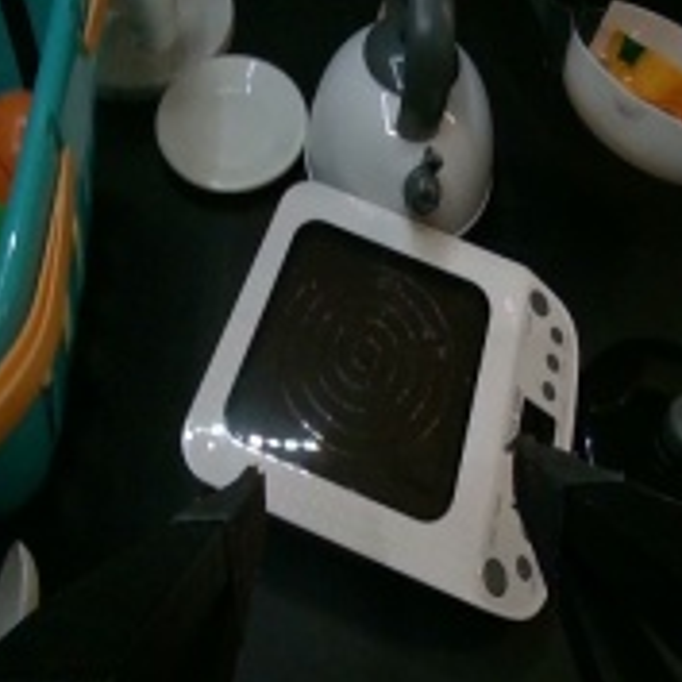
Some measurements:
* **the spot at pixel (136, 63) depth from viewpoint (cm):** 37.4
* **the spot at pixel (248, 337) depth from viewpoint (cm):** 27.5
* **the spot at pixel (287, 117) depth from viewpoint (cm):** 36.9
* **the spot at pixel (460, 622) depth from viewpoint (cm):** 26.0
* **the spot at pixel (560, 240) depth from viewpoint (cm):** 36.4
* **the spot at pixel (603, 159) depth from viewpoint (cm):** 40.2
